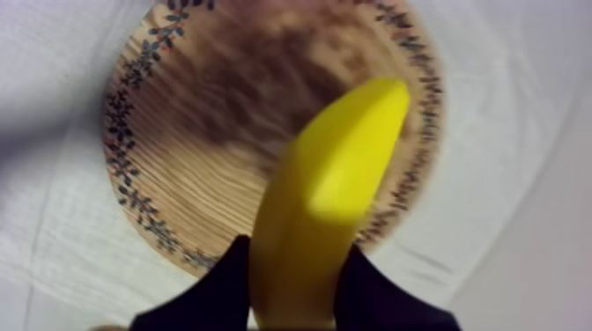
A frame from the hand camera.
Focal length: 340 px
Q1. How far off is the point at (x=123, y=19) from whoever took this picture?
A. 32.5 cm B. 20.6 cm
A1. B

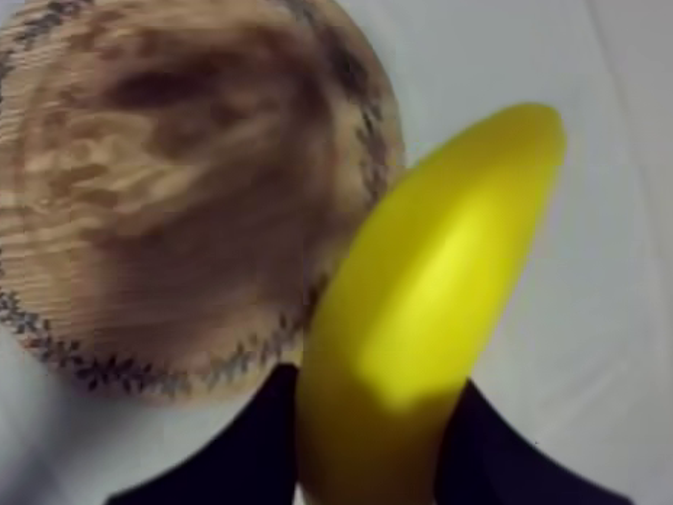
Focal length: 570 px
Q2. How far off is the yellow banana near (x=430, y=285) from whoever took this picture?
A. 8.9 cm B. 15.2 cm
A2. A

